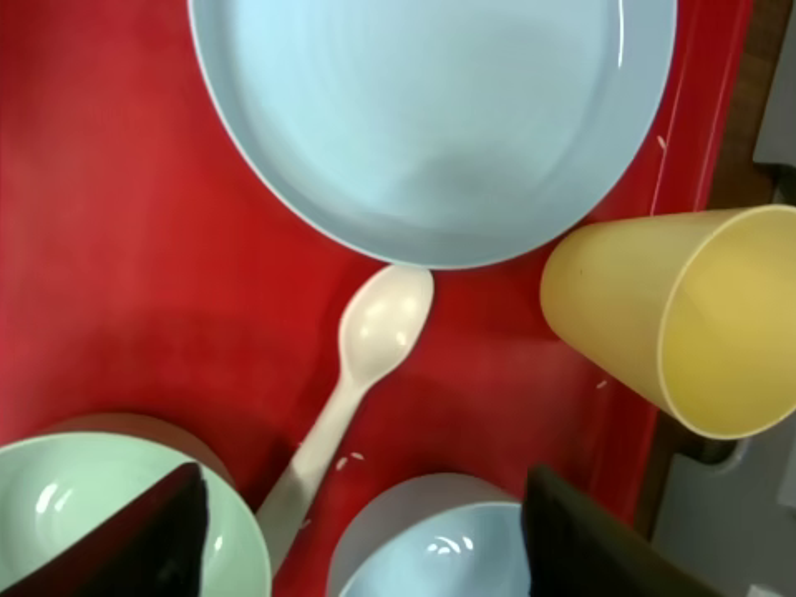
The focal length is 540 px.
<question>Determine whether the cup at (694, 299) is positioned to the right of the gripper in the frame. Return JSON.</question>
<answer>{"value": true}</answer>
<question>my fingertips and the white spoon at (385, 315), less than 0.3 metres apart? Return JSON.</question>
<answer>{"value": true}</answer>
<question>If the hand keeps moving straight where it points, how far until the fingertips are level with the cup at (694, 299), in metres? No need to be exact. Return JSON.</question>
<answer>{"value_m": 0.13}</answer>
